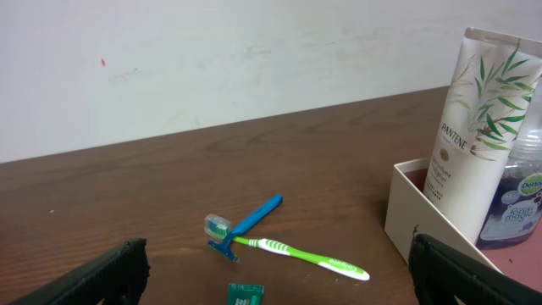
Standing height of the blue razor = 1.6 cm
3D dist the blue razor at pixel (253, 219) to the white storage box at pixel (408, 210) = 17.3 cm
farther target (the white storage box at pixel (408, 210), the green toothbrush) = The green toothbrush
